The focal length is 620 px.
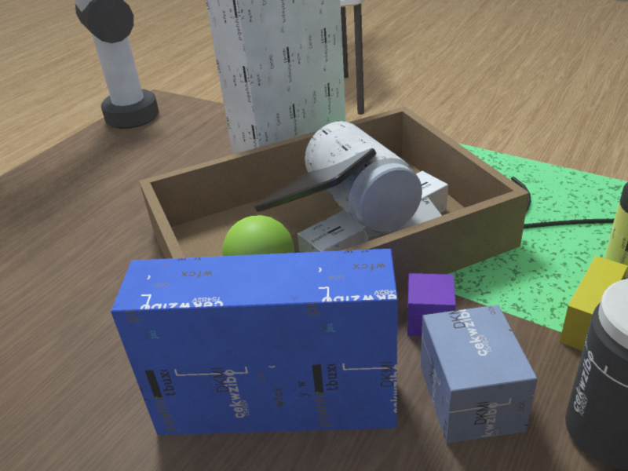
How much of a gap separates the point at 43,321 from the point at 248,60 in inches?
15.07

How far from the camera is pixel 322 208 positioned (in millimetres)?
808

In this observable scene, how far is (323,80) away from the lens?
2.871 feet

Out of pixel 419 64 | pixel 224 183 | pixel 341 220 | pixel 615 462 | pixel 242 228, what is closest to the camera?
pixel 615 462

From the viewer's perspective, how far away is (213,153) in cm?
95.7

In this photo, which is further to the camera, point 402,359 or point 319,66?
point 319,66

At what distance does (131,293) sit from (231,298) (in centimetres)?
8.0

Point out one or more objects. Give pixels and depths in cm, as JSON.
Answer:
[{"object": "cube", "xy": [428, 298], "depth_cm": 59.7}, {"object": "jar", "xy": [371, 185], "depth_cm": 63.3}, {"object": "box", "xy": [263, 341], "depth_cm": 47.2}, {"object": "block", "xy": [589, 299], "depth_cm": 57.4}]

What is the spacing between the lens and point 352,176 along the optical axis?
0.65 m

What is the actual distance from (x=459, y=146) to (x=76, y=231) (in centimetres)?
50.9

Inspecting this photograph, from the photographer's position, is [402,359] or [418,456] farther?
[402,359]

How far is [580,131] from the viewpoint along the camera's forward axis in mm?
2224

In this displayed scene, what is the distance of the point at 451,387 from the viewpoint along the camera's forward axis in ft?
1.58

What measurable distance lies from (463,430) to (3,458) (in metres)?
0.40

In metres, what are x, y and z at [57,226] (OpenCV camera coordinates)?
(-0.345, -0.012, 0.827)

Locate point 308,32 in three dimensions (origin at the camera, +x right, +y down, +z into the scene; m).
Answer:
(-0.008, -0.269, 0.815)

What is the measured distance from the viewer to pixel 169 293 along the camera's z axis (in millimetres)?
466

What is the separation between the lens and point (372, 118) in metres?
0.84
